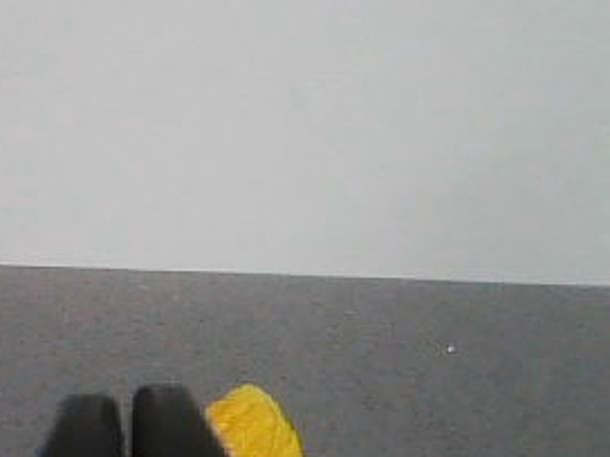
[request] Point column 37, row 372 is how far from the camera (millimeters)?
[reply] 515 mm
[request] Point column 72, row 428 is how far from the camera (millimeters)?
[reply] 103 mm
[request] Point column 171, row 124 is how far from the camera (millimeters)?
[reply] 653 mm
[request] Point column 476, row 440 is how far from the camera (millimeters)?
[reply] 497 mm
[request] Point column 218, row 140 is how far from the camera (millimeters)?
[reply] 660 mm
[request] Point column 395, row 90 is how far from the camera (millimeters)?
[reply] 670 mm
[request] In this picture, how far from the camera is point column 256, row 39 (millimeters)?
[reply] 647 mm
